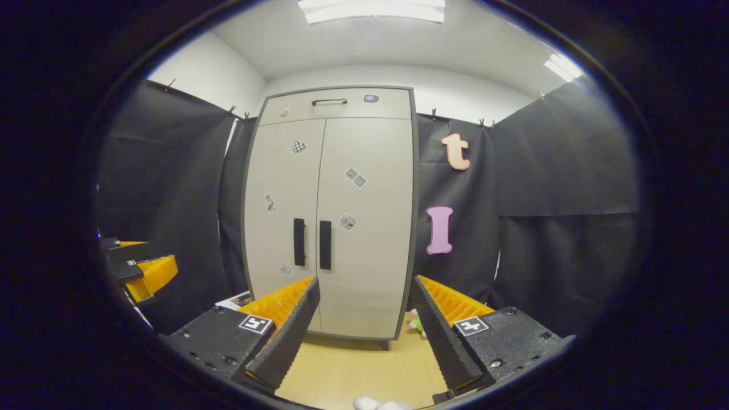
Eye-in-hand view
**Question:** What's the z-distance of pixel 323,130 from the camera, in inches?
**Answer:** 18.4 inches

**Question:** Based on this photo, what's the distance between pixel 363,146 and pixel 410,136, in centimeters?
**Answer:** 13.4 centimeters

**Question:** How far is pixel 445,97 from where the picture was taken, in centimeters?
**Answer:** 104.2 centimeters

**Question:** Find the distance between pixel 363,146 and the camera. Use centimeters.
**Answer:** 45.7 centimeters

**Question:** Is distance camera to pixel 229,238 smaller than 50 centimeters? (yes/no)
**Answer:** no

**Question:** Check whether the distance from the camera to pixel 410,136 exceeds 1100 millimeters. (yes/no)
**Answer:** no

